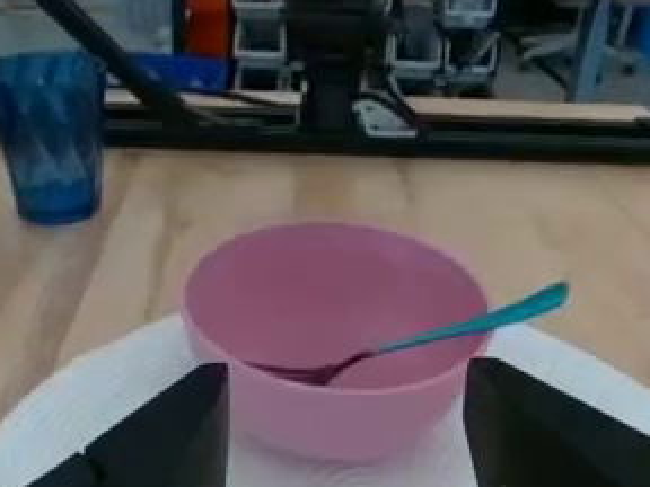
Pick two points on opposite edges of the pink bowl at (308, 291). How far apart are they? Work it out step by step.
Physical size ≈ 13.1 cm
Edges: (190, 342), (486, 342)
Apparent size = 486 - 190 = 296 px
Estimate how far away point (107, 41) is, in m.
0.654
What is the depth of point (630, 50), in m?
3.840
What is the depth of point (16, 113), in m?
0.514
